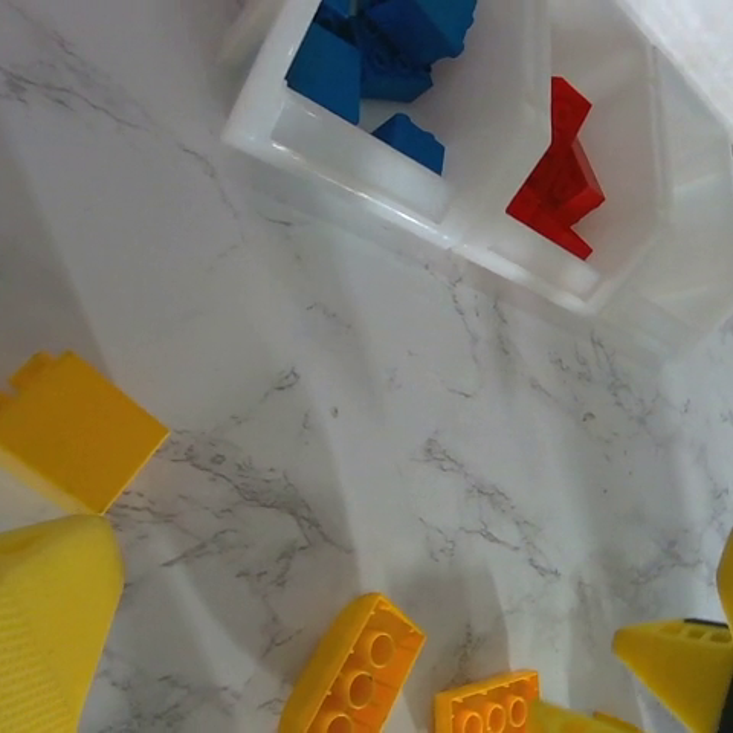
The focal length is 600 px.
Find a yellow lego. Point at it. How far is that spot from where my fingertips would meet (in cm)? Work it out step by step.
Where the fingertips would meet: at (419, 550), depth ≈ 9.5 cm
Yellow lego: at (67, 434), depth ≈ 16.7 cm
Forward = object depth − fingertip depth = 16.7 − 9.5 = 7.2 cm
Right of the fingertips ≈ -9.8 cm
Down from the fingertips ≈ -1.0 cm
Straight-line distance = √(forward² + right² + down²) = √(7.2² + (-9.8)² + (-1.0)²) = 12.2 cm
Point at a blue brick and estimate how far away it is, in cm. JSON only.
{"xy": [426, 29], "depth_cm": 28.1}
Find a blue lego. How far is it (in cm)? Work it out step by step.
Location: (417, 144)
Edge pixels: (386, 123), (443, 158)
Size in the image = √((443 − 386)² + (158 − 123)²) = 67 px
Physical size ≈ 3.2 cm
Distance from the camera = focal length × physical size ÷ size in the image = 600 × 3.2 ÷ 67 = 28.7 cm
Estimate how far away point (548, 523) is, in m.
0.349
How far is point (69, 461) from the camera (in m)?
0.166
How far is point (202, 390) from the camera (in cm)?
22.7
